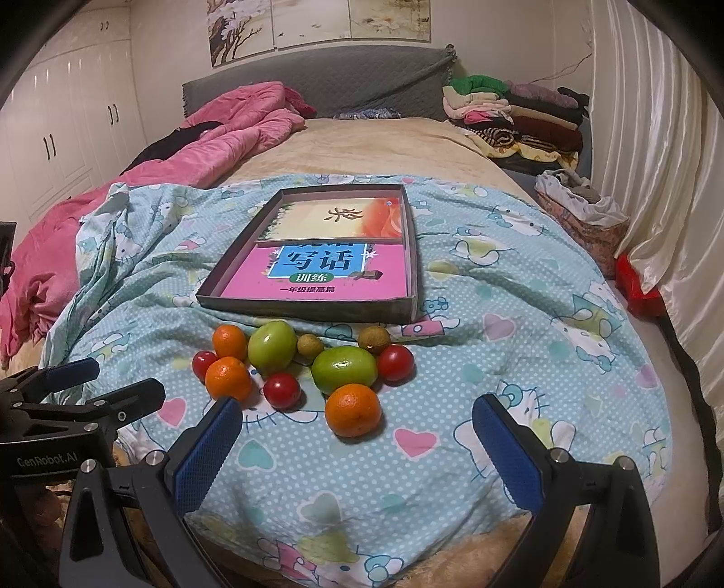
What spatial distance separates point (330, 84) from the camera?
1457 mm

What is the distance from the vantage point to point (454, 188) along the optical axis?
49.6 cm

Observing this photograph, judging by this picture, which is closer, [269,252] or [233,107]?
[269,252]

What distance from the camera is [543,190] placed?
1.09 meters

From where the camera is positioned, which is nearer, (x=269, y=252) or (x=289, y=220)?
(x=269, y=252)

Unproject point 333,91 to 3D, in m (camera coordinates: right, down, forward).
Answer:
(-0.182, -1.610, 1.488)

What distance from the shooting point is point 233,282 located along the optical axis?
0.31m

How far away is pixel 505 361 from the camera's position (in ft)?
0.72

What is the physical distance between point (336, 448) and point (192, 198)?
0.59 meters

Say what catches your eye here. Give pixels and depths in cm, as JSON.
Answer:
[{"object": "orange", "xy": [352, 408], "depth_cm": 18.3}]

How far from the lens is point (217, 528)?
14.1 centimetres

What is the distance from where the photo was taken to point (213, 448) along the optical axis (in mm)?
79

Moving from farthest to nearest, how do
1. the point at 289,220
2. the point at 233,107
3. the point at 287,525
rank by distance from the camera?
the point at 233,107
the point at 289,220
the point at 287,525

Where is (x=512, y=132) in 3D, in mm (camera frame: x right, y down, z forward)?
(863, -1037, 1128)

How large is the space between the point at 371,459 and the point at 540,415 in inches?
5.70

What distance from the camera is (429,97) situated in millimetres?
1461

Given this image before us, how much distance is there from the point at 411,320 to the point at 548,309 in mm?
171

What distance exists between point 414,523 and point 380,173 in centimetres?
64.3
